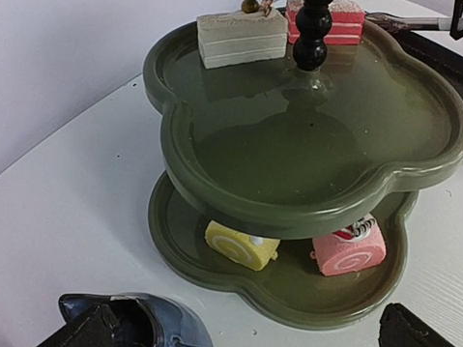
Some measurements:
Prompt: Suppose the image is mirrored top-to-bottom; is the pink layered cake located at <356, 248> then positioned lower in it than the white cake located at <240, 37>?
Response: no

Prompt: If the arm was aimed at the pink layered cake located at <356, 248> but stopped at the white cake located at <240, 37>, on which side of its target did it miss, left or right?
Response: left

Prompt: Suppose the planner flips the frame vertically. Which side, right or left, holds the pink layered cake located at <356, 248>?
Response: right

